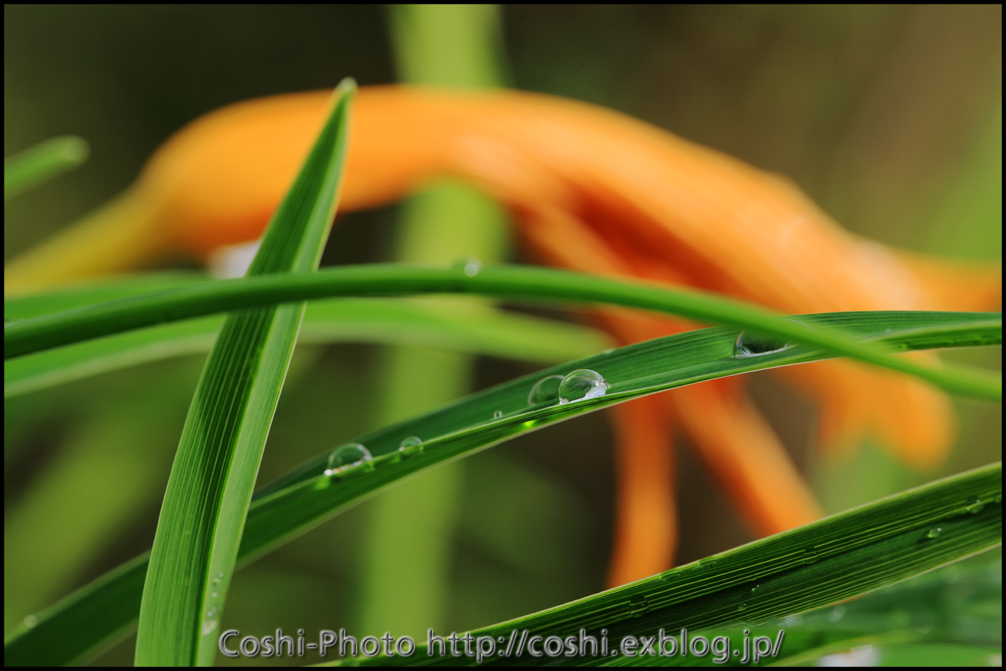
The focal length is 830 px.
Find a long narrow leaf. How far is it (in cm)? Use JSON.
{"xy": [469, 285], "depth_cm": 7.0}
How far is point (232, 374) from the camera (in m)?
0.081
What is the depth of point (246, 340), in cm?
8.2
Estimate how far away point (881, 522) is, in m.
0.078
